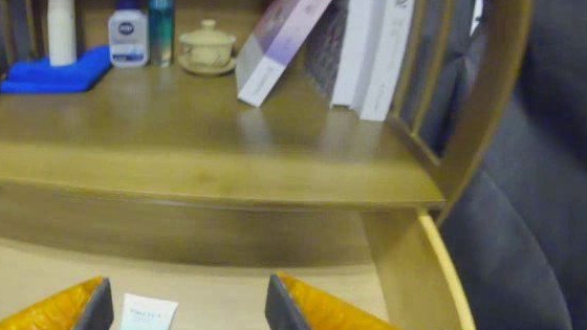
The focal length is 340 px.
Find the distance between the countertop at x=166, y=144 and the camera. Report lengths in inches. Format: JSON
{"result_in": 11.9}

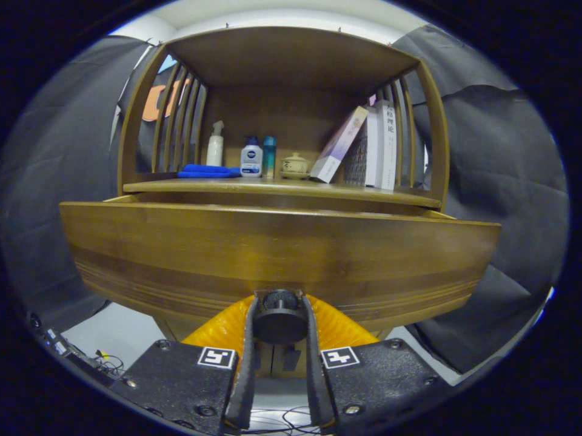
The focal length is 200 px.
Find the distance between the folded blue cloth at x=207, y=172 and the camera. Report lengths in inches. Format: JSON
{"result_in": 16.8}

